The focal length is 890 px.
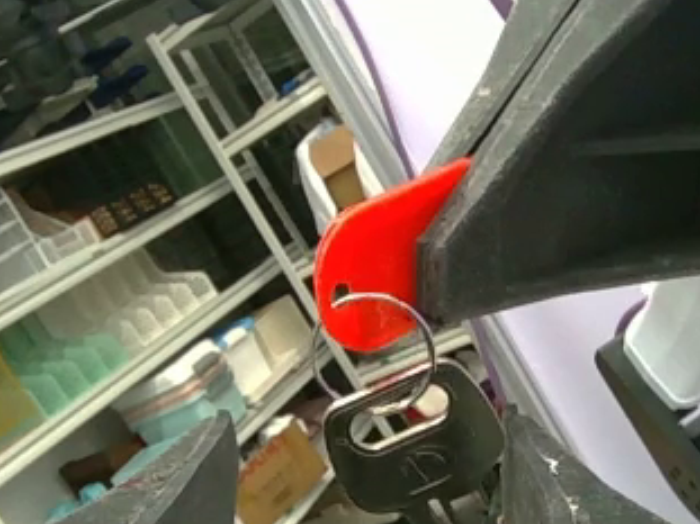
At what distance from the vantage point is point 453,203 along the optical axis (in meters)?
0.135

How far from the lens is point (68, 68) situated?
688mm

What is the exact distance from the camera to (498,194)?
0.135 metres

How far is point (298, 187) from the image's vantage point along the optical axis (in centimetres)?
281.4

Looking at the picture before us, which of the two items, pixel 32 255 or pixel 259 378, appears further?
pixel 259 378

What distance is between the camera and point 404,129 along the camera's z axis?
2.941 feet

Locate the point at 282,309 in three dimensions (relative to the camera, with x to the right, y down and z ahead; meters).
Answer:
(-0.218, 0.158, 2.923)

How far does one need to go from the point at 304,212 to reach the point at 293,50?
1.753 ft

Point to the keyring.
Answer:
(365, 255)

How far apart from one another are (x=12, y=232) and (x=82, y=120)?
606 millimetres

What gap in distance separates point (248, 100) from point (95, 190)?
0.584m

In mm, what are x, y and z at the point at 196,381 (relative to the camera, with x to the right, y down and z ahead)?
(-417, 329, 2441)

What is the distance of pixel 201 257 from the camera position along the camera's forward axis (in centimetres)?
299.1

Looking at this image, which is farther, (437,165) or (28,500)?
(28,500)

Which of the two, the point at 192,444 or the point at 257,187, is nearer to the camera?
the point at 192,444

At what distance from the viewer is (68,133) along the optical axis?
2.528 m

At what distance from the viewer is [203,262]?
299.0cm
